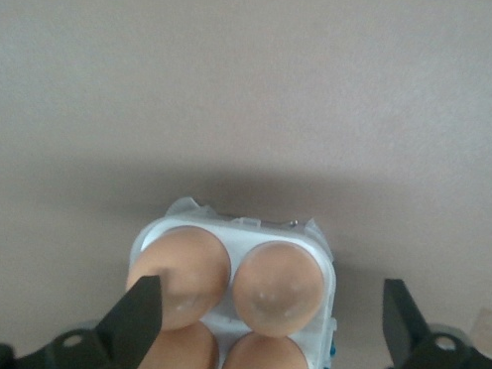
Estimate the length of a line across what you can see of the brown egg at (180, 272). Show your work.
Actual span ≈ 4.1 cm
Edge pixels: (153, 241), (211, 308)
Span in the image = √((211 - 153)² + (308 - 241)²) = 89 px
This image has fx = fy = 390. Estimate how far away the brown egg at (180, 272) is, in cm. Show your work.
Distance = focal length · actual span / span in the image = 390 · 4.1 / 89 = 18.0 cm
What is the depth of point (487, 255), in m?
0.213
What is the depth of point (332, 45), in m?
0.217
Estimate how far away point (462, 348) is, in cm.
10.2
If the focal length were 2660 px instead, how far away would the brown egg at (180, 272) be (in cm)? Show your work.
Distance = focal length · actual span / span in the image = 2660 · 4.1 / 89 = 122.5 cm
